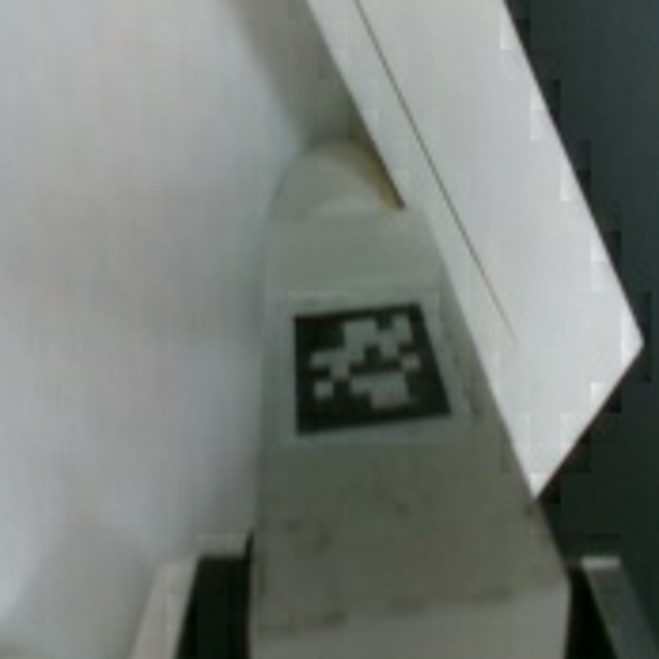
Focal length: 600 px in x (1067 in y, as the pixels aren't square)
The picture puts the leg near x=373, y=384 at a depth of 0.079 metres.
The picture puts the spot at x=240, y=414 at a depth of 0.154 metres.
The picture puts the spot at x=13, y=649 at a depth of 0.165 metres.
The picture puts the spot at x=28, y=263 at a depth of 0.141 metres.
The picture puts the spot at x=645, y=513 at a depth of 0.171 metres.
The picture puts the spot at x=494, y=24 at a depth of 0.108 metres.
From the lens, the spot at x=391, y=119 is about 0.111 metres away.
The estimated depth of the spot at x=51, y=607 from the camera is 0.163 metres.
